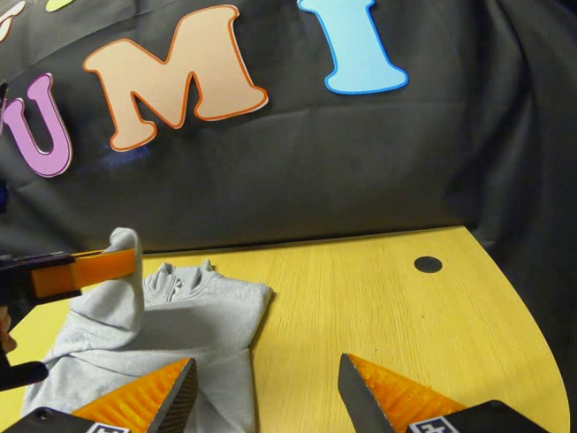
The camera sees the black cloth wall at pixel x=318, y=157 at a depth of 0.592 meters.
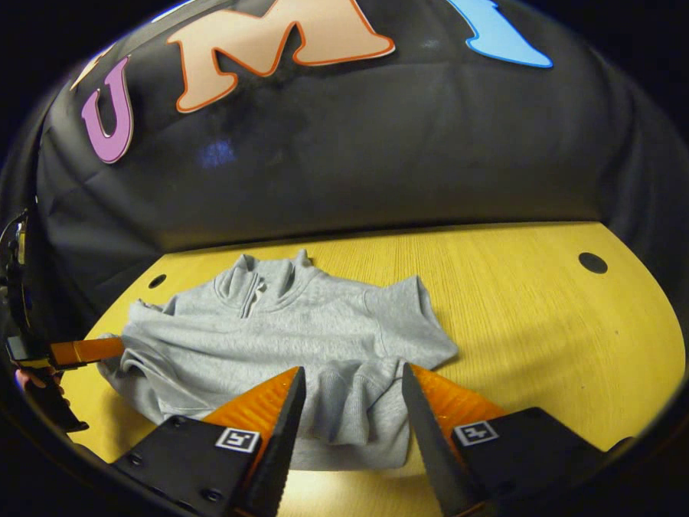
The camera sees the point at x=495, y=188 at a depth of 0.346 meters.
